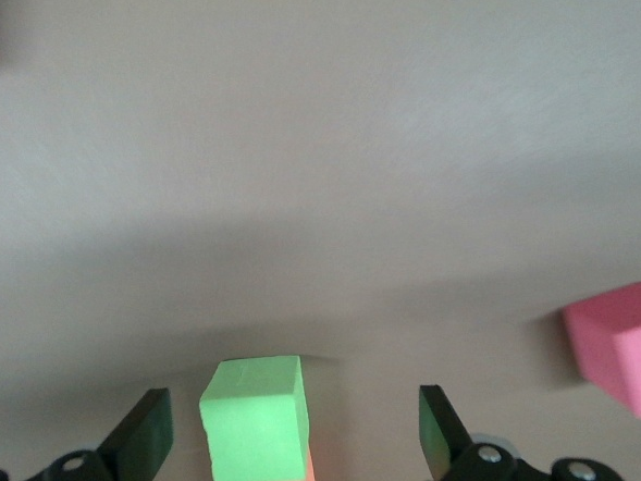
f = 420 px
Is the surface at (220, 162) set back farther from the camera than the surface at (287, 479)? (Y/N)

Y

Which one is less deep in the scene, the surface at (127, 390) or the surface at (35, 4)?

The surface at (35, 4)

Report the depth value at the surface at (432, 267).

~0.306 m

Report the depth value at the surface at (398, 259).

~0.306 m

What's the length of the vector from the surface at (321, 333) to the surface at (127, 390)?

~0.158 m

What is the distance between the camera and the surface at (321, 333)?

~0.316 m

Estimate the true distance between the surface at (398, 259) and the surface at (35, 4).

~0.302 m

